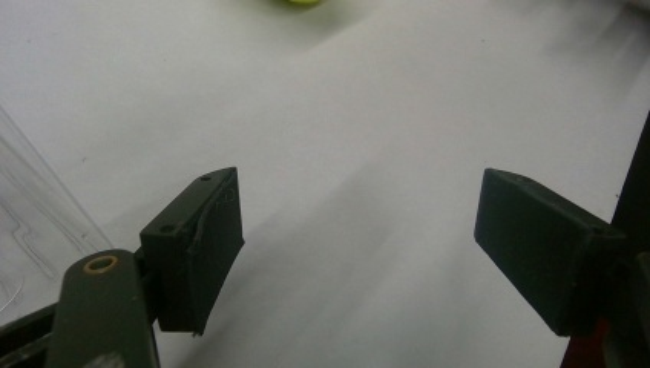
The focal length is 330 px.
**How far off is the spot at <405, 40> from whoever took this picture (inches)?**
~7.8 in

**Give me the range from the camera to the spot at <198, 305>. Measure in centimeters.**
~6.9 cm

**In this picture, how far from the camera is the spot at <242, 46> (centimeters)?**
~16.6 cm

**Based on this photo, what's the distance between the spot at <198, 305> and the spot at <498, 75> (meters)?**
~0.210 m

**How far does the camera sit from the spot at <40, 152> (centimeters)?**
~12.1 cm

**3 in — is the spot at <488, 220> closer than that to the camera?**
nope

